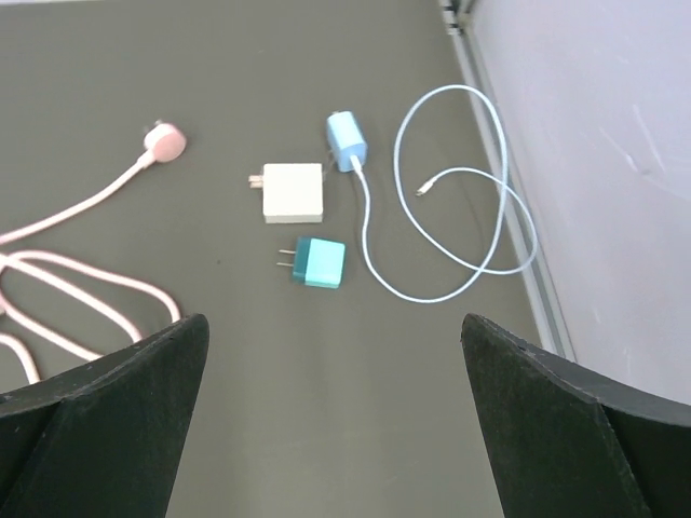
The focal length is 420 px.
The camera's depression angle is 71°.
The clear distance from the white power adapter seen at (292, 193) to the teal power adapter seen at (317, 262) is 2.2 centimetres.
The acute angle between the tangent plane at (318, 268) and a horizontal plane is 1°.
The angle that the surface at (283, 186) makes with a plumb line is 89°.
